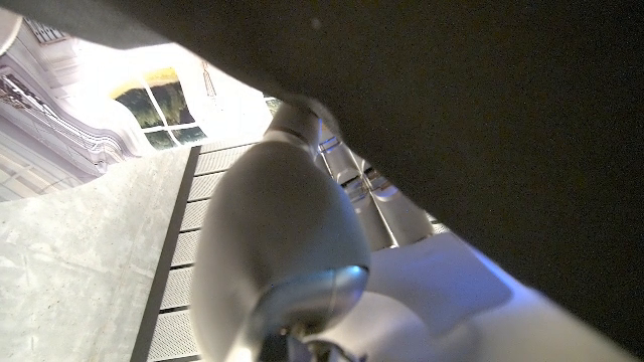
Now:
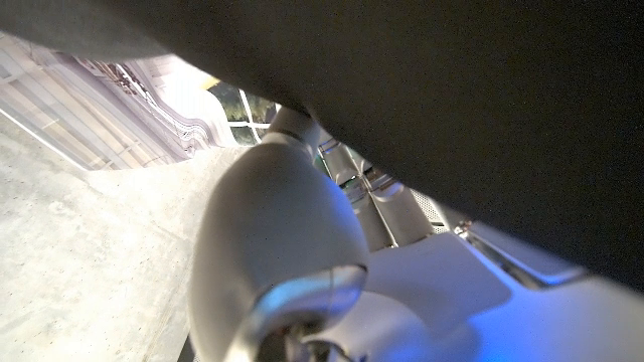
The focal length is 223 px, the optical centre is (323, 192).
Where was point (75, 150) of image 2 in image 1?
out of view
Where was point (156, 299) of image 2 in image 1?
[76, 344]
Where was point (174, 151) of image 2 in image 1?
[82, 169]
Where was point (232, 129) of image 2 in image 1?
[148, 135]
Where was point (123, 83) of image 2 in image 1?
[13, 98]
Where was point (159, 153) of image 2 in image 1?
[60, 176]
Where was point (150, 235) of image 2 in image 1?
[57, 274]
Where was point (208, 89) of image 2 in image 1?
[116, 99]
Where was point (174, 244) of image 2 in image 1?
[92, 280]
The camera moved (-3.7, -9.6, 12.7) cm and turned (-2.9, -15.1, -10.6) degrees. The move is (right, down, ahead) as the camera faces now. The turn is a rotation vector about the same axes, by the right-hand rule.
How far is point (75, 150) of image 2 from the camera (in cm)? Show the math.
In image 1: out of view, so can't triangulate
Estimated depth ≈ 63.7 cm
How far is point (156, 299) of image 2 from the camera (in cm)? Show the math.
In image 1: (76, 344)
Lens distortion: small, but non-square pixels can throw off triangulation
Estimated depth ≈ 94.1 cm
